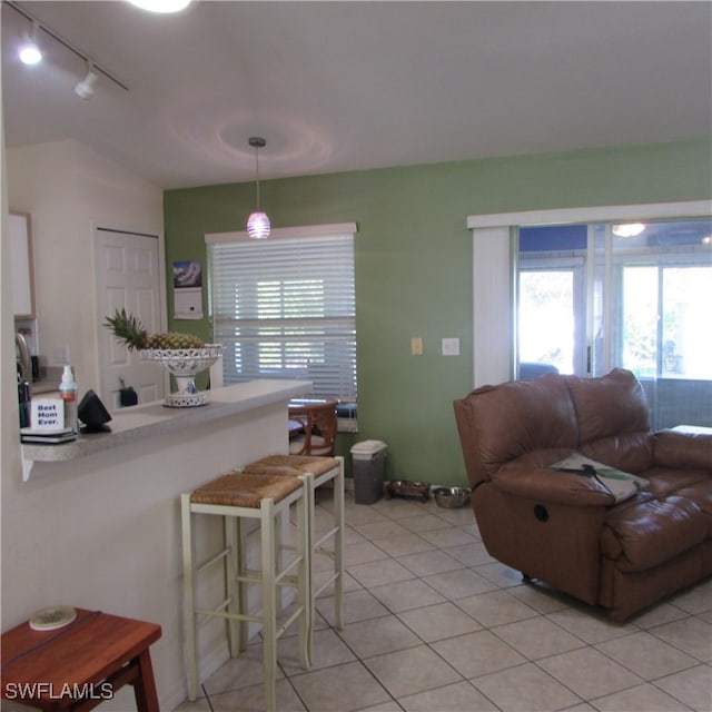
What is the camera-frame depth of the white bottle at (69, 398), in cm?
149.6
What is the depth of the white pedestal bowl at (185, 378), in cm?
210.7
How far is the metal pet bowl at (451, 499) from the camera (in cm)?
413.7
